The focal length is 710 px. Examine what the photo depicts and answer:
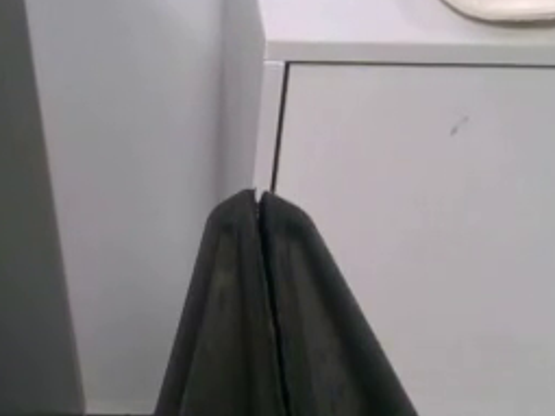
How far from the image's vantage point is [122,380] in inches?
30.61

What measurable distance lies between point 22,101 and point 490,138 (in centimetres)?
32.4

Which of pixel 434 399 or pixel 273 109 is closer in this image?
pixel 273 109

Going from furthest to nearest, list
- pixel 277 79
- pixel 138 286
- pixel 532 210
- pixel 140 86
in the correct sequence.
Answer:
pixel 138 286 → pixel 140 86 → pixel 532 210 → pixel 277 79

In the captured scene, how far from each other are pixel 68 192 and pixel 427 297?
0.34m

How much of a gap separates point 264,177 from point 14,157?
0.757 feet

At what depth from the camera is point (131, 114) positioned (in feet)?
1.81

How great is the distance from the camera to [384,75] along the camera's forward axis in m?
0.29

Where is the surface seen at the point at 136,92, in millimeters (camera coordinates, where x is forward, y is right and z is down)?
(540, -109, -88)

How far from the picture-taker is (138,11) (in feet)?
1.64

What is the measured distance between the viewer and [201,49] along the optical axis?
1.718 ft

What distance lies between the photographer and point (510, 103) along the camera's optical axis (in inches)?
11.99

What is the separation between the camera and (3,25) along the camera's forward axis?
1.428ft

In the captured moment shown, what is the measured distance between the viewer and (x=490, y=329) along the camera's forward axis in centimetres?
40.3

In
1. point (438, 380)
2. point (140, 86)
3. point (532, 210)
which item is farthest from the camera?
point (140, 86)

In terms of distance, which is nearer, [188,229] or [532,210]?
[532,210]

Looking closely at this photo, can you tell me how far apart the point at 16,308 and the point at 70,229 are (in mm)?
146

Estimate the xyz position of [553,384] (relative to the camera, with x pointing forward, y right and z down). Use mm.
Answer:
(443, 166, 107)

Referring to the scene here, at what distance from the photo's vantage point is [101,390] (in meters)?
0.79

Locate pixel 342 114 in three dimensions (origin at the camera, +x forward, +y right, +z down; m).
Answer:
(0.299, 0.026, -0.038)

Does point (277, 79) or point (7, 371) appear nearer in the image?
point (277, 79)

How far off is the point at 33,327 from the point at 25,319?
3.5 cm

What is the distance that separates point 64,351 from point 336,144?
18.03 inches
